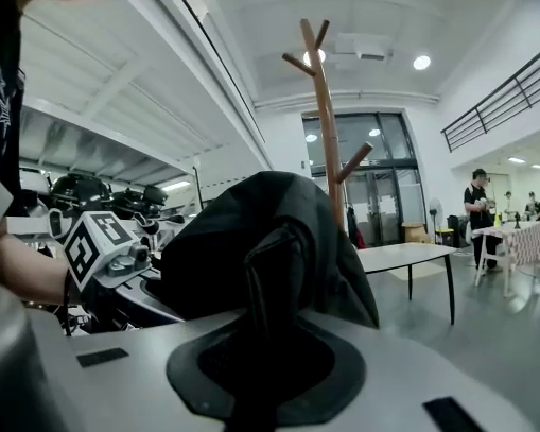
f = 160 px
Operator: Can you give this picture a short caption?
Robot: Dark fabric beside a wooden stand
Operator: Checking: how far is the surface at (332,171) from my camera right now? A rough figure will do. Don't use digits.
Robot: One foot
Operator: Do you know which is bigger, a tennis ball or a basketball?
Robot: A basketball
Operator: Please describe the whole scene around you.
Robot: You are in a bright, white-walled indoor space with a high ceiling and tall glass doors at the back. A dark piece of fabric fills the middle of the view, with a wooden peg stand rising behind it and a cube with black and white markers to the left. On the right there is a white table, and a person in a cap stands further back.
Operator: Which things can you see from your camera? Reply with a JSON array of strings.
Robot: ["dark fabric item", "wooden stand with pegs", "white table", "cube with black and white markers", "glass doors", "black railing", "ceiling lights", "person in a cap"]
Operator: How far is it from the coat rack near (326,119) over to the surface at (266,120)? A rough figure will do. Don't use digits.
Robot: Seventeen feet
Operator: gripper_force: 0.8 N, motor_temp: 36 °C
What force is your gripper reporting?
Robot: 0.8 N
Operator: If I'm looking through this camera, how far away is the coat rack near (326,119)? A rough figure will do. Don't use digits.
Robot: One foot
